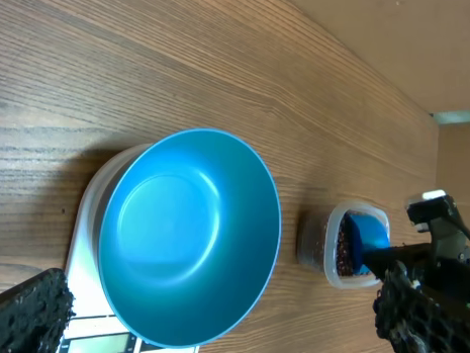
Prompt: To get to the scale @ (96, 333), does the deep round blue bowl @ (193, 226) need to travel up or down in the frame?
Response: Down

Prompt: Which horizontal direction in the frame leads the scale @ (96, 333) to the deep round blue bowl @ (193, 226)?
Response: Right

